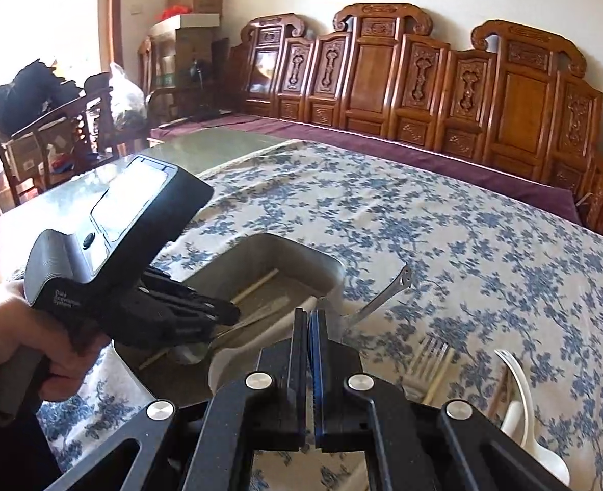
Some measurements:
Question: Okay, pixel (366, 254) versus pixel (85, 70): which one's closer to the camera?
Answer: pixel (366, 254)

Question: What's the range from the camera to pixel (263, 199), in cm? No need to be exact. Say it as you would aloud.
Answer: fifty-four centimetres

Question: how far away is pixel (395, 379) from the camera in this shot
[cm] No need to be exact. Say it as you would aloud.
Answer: twenty-five centimetres

